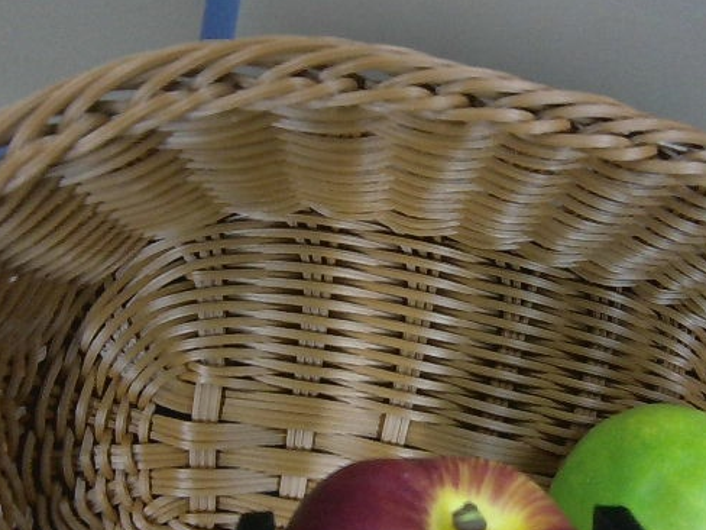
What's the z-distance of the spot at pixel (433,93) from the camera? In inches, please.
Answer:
Depth: 6.3 inches.
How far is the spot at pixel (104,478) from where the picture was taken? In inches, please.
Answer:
8.5 inches.
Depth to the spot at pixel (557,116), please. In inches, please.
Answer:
The camera is 6.5 inches from the spot at pixel (557,116).
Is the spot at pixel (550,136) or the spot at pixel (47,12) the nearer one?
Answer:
Should be the spot at pixel (550,136).
